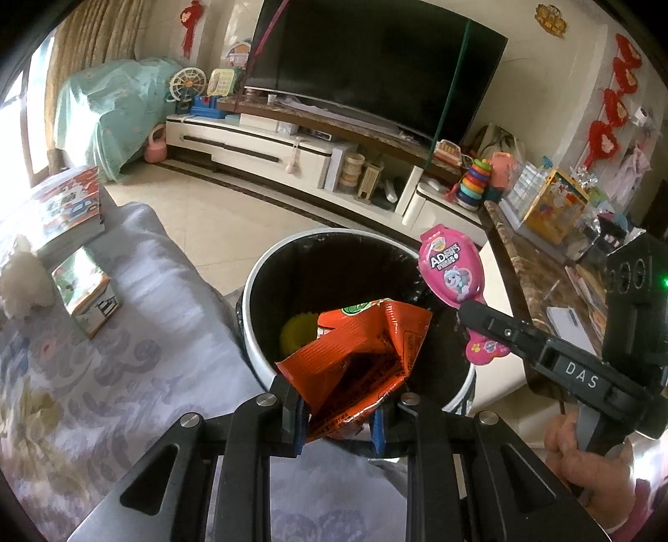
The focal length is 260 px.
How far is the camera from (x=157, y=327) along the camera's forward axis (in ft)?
0.511

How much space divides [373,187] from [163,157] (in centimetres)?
130.7

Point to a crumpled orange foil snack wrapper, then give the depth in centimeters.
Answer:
(357, 359), 9.2 centimeters

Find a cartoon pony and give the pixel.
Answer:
(453,273)

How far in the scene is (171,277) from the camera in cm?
19.4

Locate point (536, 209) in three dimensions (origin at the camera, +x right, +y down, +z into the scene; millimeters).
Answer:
(619, -245, 632)

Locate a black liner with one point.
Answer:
(268, 295)

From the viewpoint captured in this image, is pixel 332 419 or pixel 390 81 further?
pixel 390 81

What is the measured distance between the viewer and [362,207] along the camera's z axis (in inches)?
45.40

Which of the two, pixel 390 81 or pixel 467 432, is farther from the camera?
pixel 390 81

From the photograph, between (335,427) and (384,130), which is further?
(384,130)

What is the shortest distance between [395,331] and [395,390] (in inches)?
0.80

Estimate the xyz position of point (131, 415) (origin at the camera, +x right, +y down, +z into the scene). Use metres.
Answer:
(-0.126, 0.077, 0.110)

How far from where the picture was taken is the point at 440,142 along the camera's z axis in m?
0.968

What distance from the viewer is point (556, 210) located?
604 millimetres

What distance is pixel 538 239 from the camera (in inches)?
26.68

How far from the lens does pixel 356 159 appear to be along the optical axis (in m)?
1.026

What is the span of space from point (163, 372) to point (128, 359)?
0.032m

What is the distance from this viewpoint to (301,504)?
0.403ft

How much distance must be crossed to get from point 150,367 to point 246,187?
50.59 inches
